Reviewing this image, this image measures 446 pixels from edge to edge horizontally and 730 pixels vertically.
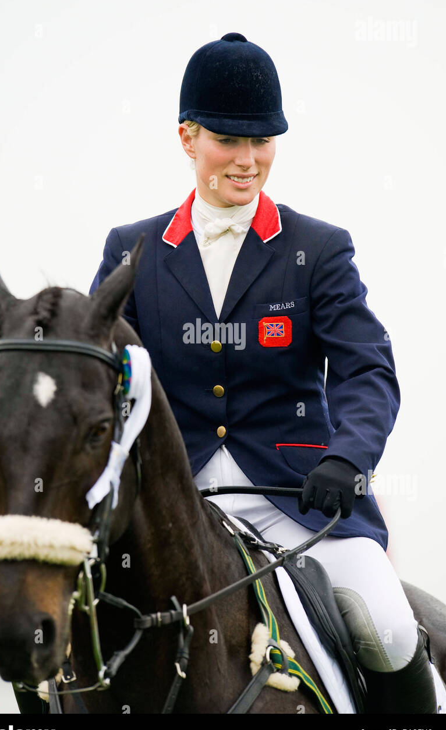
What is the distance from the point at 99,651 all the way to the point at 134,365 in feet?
2.64

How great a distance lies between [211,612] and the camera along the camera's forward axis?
18.3ft

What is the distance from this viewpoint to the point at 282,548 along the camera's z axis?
6.65m

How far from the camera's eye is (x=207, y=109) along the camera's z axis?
7443 millimetres

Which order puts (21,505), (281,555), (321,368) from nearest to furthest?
(21,505) < (281,555) < (321,368)

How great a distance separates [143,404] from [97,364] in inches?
12.9

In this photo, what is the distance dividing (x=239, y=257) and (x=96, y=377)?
120 inches

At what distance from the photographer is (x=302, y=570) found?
22.2 ft

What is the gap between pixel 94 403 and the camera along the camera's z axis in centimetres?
442

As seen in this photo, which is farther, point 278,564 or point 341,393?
point 341,393

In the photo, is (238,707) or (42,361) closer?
(42,361)

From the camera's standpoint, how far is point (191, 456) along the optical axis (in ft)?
24.1

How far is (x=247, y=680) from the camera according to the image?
575 centimetres

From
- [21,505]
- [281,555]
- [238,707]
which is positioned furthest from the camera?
[281,555]

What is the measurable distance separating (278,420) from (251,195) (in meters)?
0.98

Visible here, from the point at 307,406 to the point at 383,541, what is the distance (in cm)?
67

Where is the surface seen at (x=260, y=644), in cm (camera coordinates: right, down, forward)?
(13, 95, 582)

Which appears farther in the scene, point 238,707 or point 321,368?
point 321,368

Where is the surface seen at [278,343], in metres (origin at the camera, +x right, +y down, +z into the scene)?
(0.24, -0.09, 7.30)

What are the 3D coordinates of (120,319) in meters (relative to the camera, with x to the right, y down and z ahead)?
(-0.31, -0.14, 5.20)

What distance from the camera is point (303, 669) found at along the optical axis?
6062 mm

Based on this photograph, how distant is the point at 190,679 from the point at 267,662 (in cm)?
49

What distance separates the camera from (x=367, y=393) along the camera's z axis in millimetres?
6886
